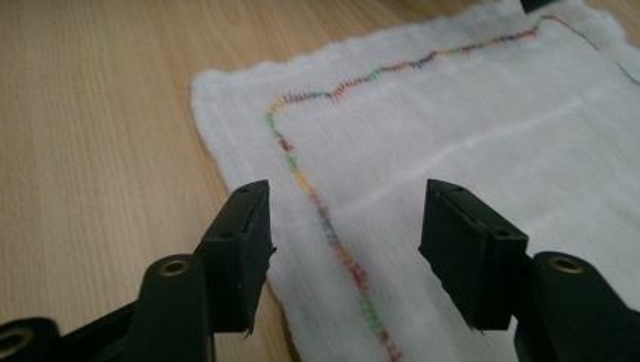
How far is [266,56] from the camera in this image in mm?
178

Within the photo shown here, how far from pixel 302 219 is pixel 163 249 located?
0.055 metres

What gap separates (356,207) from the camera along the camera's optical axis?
0.141m

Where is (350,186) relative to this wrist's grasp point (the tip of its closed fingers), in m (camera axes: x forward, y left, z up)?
(0.033, -0.005, 0.006)

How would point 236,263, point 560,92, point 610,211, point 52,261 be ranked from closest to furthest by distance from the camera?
1. point 236,263
2. point 52,261
3. point 610,211
4. point 560,92

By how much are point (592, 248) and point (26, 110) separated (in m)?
0.260

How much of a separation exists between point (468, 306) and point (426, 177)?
0.085 metres

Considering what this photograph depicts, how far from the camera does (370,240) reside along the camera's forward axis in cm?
13.5

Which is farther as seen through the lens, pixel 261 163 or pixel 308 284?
pixel 261 163

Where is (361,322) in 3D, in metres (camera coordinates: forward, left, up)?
(0.120, -0.016, -0.051)

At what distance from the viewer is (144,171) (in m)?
0.138

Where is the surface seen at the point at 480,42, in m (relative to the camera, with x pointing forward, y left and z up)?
(0.203, -0.101, 0.087)

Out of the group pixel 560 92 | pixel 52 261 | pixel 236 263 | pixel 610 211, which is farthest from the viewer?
pixel 560 92

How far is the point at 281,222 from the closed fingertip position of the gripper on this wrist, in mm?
34

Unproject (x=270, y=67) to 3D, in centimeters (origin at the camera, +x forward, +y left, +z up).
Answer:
(17.4, 2.5, 6.1)

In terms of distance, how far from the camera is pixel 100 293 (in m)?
0.114

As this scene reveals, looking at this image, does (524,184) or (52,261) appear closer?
(52,261)

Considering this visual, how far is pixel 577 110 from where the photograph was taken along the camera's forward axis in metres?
0.184

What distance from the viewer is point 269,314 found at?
0.118 meters

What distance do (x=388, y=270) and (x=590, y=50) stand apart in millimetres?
210

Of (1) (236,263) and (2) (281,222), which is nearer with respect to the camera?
(1) (236,263)

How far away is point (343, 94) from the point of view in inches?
6.73

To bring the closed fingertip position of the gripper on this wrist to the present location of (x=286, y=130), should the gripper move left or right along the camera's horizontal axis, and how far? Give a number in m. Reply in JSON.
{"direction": "left", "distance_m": 0.025}

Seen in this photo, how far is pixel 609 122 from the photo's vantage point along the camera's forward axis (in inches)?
7.18

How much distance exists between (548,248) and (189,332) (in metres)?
0.153

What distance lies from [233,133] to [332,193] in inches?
2.14

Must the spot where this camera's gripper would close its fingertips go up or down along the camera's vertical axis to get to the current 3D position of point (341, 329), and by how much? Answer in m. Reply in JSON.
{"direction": "down", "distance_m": 0.045}
